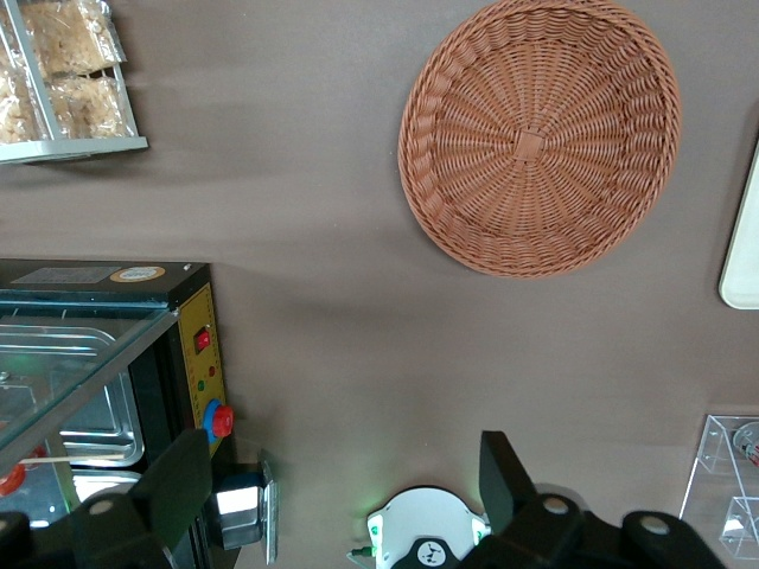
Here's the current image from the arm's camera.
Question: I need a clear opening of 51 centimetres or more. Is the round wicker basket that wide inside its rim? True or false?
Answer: false

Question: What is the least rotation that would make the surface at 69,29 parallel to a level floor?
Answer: ~6 degrees

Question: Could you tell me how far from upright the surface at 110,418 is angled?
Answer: ~77 degrees

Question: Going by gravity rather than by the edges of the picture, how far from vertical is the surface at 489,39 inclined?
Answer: ~34 degrees

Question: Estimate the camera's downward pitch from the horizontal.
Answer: ~70 degrees

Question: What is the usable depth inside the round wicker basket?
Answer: ~5 centimetres

